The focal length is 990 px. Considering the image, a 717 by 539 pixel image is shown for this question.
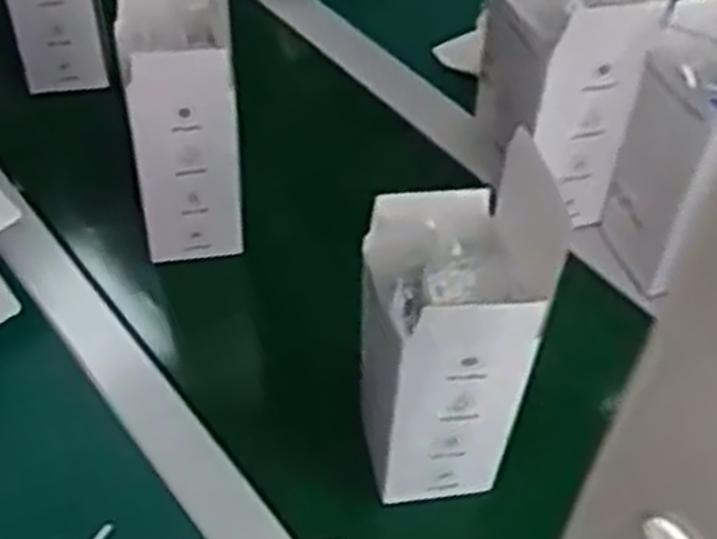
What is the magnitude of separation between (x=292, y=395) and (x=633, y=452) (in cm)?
64.2

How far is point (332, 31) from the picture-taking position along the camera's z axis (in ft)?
3.002

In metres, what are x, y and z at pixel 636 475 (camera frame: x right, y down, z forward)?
(0.055, 0.042, 0.205)

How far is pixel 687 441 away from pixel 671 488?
13 mm

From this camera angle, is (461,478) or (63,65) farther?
(63,65)

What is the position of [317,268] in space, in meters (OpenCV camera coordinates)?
(-0.047, -0.001, 1.098)

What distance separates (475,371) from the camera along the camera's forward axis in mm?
531

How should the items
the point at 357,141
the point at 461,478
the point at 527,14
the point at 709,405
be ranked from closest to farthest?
the point at 709,405
the point at 461,478
the point at 527,14
the point at 357,141

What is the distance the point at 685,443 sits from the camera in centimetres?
19.3

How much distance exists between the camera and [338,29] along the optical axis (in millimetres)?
912

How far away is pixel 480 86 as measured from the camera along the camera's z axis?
2.767ft

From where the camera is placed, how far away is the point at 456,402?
553 mm

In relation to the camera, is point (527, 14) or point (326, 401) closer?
point (527, 14)

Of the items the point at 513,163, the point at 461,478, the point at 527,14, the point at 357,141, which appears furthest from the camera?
the point at 357,141

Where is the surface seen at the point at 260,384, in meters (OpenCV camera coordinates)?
(-0.088, 0.103, 0.878)

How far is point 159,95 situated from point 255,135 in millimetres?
386

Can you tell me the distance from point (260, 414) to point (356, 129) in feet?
1.136

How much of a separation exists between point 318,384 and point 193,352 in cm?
33.7

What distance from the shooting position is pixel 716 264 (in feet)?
0.530

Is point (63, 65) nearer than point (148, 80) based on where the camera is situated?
No

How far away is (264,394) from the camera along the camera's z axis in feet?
2.805

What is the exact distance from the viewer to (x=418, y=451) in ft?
1.934

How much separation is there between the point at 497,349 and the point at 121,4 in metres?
0.347
